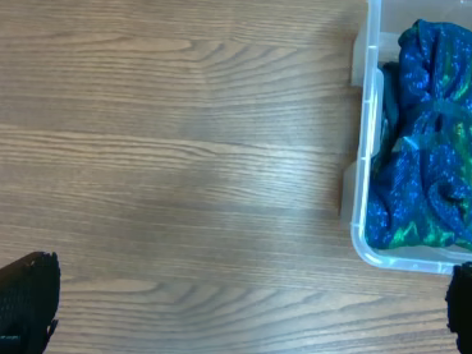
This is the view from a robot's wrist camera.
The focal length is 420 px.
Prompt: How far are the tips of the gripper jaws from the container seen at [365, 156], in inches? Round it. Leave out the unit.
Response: 11

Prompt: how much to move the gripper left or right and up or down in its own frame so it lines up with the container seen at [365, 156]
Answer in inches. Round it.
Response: right 4, then down 4

